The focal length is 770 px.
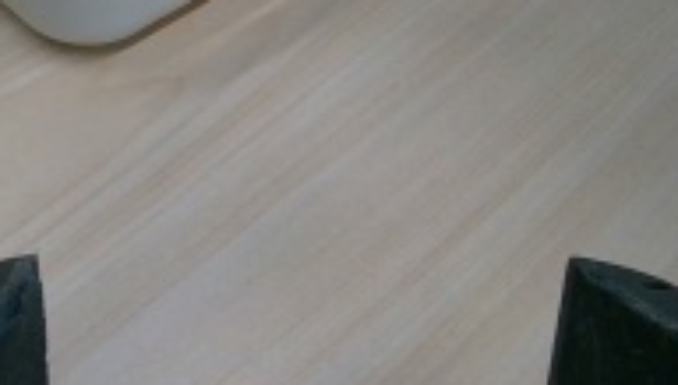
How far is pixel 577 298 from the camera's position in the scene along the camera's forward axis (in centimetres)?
9.6

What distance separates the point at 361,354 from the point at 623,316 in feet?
0.313

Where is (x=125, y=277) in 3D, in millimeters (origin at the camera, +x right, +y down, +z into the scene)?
(-51, 20, 177)

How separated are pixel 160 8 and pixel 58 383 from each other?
0.366 feet

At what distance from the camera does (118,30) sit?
0.210 m

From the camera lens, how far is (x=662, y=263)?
0.692 feet

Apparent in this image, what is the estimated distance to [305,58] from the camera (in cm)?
23.3

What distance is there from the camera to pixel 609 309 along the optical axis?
0.091 metres

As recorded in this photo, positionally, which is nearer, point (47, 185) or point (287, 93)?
point (47, 185)

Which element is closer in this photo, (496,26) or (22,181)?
(22,181)

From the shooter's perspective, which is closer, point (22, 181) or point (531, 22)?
point (22, 181)

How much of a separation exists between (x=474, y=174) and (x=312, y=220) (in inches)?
1.94

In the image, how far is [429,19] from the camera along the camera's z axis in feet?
0.834

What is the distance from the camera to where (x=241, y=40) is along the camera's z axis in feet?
0.765

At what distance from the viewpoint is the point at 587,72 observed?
25.1cm

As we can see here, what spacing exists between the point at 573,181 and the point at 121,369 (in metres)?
0.133

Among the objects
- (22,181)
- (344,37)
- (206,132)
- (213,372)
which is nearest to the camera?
(213,372)

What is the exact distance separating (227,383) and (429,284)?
0.187 feet

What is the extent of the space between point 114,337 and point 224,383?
0.089ft

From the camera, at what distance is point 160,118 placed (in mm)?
209

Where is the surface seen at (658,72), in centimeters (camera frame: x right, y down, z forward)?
(9.8, -3.6, 25.7)

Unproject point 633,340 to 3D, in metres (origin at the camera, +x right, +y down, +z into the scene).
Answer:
(0.032, 0.016, 0.087)

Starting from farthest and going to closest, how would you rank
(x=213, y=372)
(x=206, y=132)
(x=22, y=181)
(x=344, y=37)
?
(x=344, y=37), (x=206, y=132), (x=22, y=181), (x=213, y=372)
